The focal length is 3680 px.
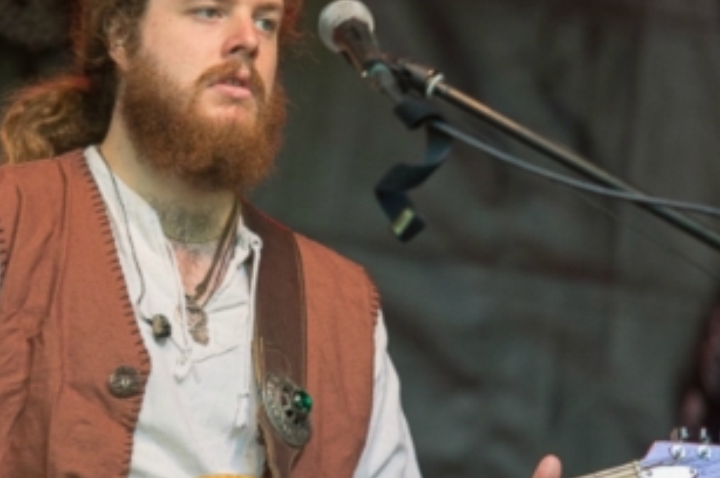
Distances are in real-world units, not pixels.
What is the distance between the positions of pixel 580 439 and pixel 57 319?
456cm

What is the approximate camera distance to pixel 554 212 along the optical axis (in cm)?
1057

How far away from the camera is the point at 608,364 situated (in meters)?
10.5

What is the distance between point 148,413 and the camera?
6.04 meters

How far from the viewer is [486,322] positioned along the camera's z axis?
411 inches

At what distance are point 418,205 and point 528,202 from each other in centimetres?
38

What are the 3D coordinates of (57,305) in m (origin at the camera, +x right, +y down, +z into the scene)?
(-0.50, 0.11, 6.06)

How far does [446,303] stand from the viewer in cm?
1042

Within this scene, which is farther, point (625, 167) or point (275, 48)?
point (625, 167)

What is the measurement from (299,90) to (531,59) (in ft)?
2.26

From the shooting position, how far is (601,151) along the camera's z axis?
34.9 feet

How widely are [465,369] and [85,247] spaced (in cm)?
424

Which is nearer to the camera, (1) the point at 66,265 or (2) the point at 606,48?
(1) the point at 66,265

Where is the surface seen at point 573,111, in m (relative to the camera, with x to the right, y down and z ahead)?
(0.62, -0.37, 10.63)

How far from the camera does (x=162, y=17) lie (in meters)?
6.65

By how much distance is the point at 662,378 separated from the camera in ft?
34.5

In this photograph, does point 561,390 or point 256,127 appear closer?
point 256,127

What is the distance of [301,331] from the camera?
6493mm

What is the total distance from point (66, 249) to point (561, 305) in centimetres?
445

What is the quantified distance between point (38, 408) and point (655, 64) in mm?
5085

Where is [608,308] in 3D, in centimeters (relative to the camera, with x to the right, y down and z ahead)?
(71, 20, 1055)
